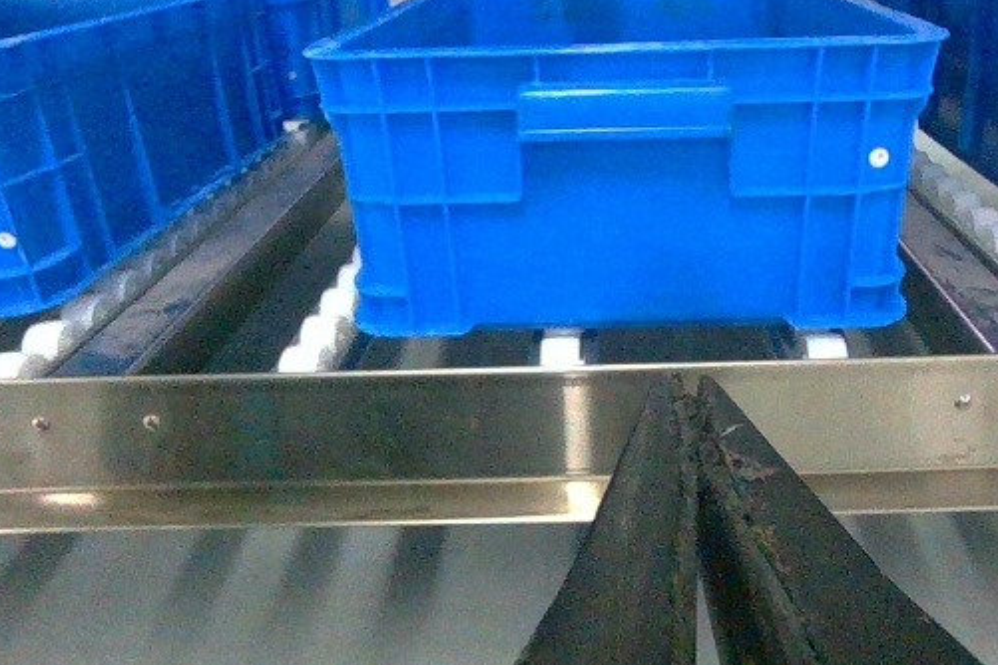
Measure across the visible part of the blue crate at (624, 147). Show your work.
Physical size ≈ 29.2 cm
Edges: (343, 153), (911, 142)
Size in pixels = sqrt((911 - 343)^2 + (153 - 142)^2) = 568 px
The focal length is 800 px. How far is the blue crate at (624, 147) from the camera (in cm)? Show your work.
Distance = focal length * physical size / size in pixels = 800 * 29.2 / 568 = 41.1 cm
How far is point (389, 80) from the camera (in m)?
0.390
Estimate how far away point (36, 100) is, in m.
0.473
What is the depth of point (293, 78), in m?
0.846
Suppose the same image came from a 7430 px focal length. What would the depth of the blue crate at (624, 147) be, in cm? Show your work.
Distance = focal length * physical size / size in pixels = 7430 * 29.2 / 568 = 382.0 cm
